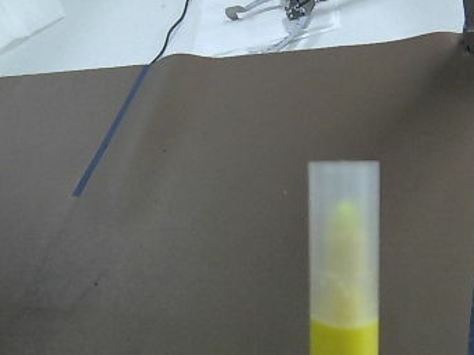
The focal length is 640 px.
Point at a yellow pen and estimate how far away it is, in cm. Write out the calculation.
Pixel: (344, 187)
Edges: (311, 352), (377, 352)
Apparent size = 377 - 311 = 66 px
Real size: about 1.4 cm
Distance from the camera = focal length * real size / apparent size = 640 * 1.4 / 66 = 13.6 cm
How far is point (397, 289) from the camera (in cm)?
45.5
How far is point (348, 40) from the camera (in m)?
0.818
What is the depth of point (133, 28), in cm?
101.8
